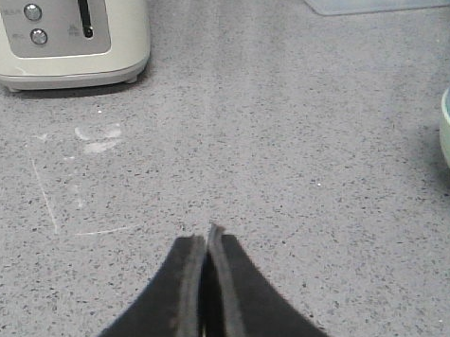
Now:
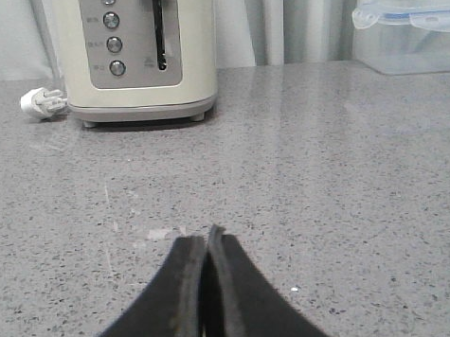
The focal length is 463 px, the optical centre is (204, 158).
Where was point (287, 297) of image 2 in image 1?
hidden
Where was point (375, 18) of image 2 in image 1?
out of view
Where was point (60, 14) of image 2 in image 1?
out of view
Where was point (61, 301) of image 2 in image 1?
[3, 328]
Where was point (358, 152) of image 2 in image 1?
[286, 127]
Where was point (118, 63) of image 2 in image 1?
[40, 32]
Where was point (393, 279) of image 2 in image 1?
[304, 285]
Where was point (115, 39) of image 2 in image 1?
[33, 6]
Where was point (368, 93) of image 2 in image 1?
[301, 42]
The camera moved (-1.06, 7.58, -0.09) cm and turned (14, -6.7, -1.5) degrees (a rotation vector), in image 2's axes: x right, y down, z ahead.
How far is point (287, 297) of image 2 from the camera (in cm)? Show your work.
Match in image 1: hidden, so can't triangulate
Depth by eye ≈ 22.8 cm
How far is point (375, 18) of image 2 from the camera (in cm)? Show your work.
Match in image 1: out of view, so can't triangulate
Depth by eye ≈ 57.7 cm
